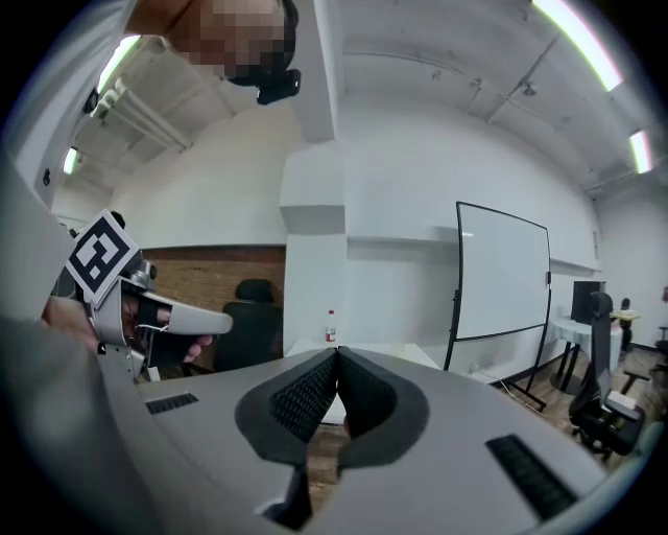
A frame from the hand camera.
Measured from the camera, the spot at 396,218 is 99 cm away.
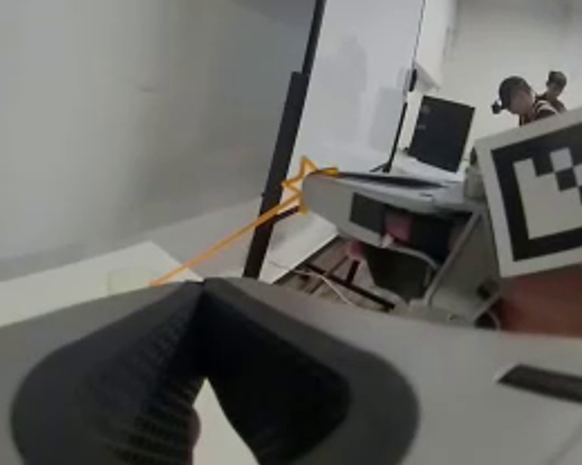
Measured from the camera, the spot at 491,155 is 17 cm away.
